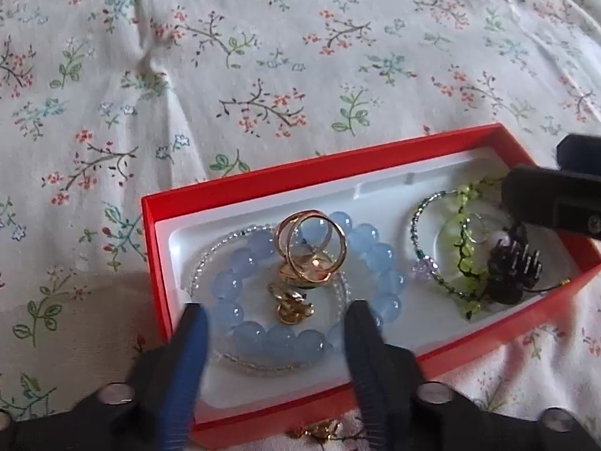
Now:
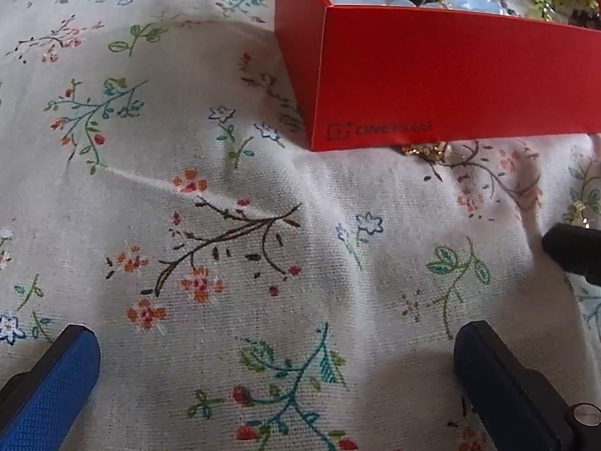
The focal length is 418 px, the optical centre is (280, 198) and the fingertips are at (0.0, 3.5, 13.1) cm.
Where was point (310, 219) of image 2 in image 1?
out of view
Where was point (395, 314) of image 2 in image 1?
out of view
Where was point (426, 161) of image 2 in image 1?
[316, 441]
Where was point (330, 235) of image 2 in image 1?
out of view
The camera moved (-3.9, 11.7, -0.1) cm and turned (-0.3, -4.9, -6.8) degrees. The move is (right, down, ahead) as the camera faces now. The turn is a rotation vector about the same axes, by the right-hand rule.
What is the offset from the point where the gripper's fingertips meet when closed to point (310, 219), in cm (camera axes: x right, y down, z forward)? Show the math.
Same point in image 1: out of view, so can't triangulate
Estimated depth ≈ 12.7 cm
Right of the camera = (x − centre x) × depth / focal length = (310 − 280) × 12.7 / 418 = 0.9 cm
Down from the camera = (y − centre y) × depth / focal length = (219 − 198) × 12.7 / 418 = 0.6 cm
Offset = (right, down, depth) − fingertips = (0.9, 0.6, 12.7) − (0.0, 3.5, 13.1) = (0.9, -2.9, -0.4) cm
Between the fingers? no
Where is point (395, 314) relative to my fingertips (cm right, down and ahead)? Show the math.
Same point in image 1: out of view, so can't triangulate
Estimated depth ≈ 11.4 cm
Right of the camera ≈ 3.3 cm
Down from the camera ≈ 3.3 cm
Offset = (right, down, depth) − fingertips = (3.3, 3.3, 11.4) − (0.0, 3.5, 13.1) = (3.3, -0.2, -1.7) cm
Between the fingers? maybe
